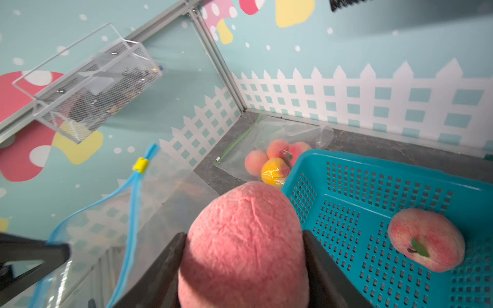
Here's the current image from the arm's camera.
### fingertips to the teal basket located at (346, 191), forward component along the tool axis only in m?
around 0.219 metres

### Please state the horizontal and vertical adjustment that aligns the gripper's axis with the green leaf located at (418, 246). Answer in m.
0.235 metres right and 0.125 metres down

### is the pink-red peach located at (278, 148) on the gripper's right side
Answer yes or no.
yes

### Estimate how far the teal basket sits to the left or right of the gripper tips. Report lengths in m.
0.210 metres right

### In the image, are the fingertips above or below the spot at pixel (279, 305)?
above

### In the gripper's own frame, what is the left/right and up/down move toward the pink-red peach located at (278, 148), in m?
0.094 metres right and 0.122 metres down

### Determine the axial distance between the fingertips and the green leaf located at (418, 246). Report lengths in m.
around 0.092 metres

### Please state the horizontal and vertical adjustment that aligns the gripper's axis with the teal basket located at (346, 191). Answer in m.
0.210 metres right and 0.143 metres down

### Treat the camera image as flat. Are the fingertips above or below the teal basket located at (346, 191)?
below

